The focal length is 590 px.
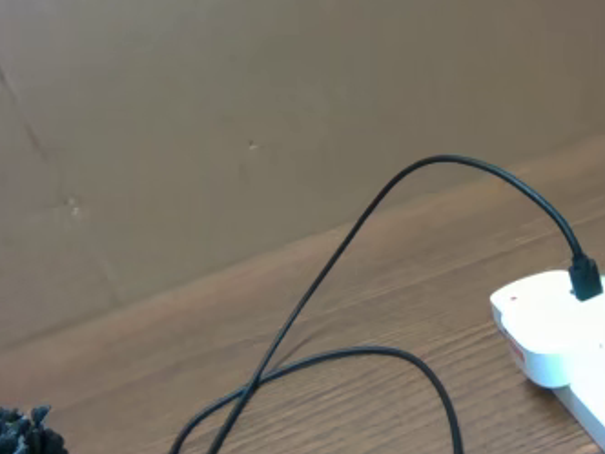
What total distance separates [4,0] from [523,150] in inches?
21.04

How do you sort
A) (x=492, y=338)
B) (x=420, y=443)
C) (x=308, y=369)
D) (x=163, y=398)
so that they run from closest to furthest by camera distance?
1. (x=420, y=443)
2. (x=492, y=338)
3. (x=308, y=369)
4. (x=163, y=398)

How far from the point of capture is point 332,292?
52.4cm

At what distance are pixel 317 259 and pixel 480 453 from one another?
0.982ft

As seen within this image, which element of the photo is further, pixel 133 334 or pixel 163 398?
pixel 133 334

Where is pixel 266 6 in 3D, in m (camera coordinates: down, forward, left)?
(-0.209, 0.563, 0.033)

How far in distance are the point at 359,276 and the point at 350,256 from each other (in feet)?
0.149

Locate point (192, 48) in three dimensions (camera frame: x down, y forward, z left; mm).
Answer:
(-171, 570, 104)

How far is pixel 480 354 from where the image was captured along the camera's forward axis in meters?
0.384

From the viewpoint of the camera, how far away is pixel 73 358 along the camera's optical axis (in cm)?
57.8

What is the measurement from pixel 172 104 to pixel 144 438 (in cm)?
31.4

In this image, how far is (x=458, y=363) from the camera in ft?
1.260

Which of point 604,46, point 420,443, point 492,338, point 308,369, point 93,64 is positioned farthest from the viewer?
point 604,46

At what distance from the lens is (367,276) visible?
0.525 m

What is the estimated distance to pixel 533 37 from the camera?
0.597 meters

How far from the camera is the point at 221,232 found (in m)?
0.636

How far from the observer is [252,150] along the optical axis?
23.99 inches

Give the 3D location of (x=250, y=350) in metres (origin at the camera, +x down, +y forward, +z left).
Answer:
(0.101, 0.484, 0.041)

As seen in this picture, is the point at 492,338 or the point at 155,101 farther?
the point at 155,101

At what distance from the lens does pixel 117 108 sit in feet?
1.912

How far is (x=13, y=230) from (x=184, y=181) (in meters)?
0.180

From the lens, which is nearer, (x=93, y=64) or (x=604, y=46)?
(x=93, y=64)

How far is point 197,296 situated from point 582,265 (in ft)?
1.316
